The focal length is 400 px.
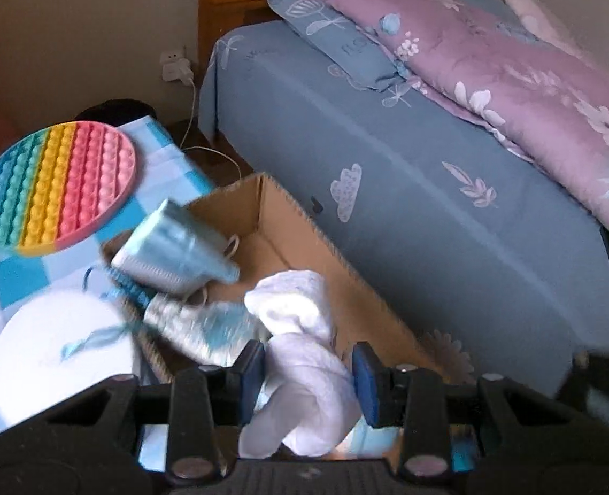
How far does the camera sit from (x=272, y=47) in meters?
0.87

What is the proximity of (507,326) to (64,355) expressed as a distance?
59.1 cm

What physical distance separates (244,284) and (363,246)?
49.3 centimetres

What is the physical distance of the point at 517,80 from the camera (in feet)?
2.27

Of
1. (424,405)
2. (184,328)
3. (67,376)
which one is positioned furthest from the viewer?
(184,328)

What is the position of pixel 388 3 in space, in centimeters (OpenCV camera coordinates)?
(19.2, -56.6, 78.4)

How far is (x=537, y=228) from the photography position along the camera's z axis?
0.59m

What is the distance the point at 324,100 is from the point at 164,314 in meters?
0.62

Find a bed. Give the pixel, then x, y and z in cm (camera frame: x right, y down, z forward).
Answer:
(421, 196), at (18.9, -8.2, 62.4)

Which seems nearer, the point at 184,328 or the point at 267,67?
the point at 184,328

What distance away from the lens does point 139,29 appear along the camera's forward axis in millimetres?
946

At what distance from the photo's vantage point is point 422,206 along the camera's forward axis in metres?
0.63

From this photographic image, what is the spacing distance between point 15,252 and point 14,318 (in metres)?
0.14

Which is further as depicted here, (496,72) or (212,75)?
(212,75)

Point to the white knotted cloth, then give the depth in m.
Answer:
(309, 378), 0.136 m

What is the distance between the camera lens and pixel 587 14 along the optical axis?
6.019 feet

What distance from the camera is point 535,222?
0.60 m

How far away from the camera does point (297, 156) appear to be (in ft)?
2.76

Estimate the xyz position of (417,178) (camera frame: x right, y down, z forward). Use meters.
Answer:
(0.184, -0.113, 0.628)
